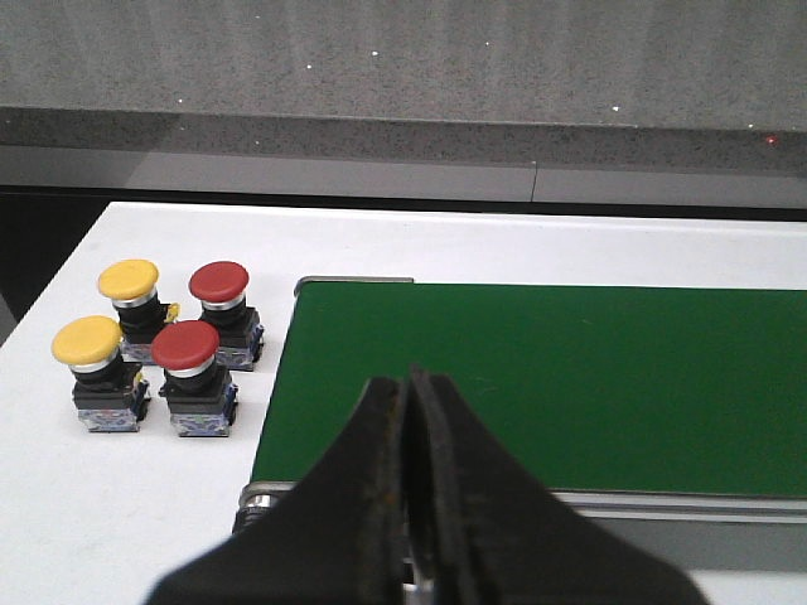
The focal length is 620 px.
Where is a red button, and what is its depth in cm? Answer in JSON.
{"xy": [183, 345], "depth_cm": 36.0}
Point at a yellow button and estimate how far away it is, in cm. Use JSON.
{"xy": [85, 340], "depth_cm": 36.3}
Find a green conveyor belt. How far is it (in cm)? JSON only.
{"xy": [634, 390], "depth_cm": 34.2}
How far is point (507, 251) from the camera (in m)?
0.55
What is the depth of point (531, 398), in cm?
33.8
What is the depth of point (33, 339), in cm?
47.0
